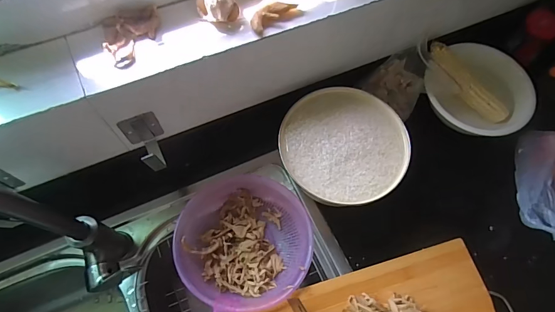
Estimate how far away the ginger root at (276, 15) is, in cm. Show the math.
Edges: (252, 30), (297, 4)
Real size: about 6.7 cm
Size in pixels = sqrt((297 - 252)^2 + (30 - 4)^2) = 52 px
Focal length: about 350 px
Distance = focal length * real size / size in pixels = 350 * 6.7 / 52 = 45.1 cm
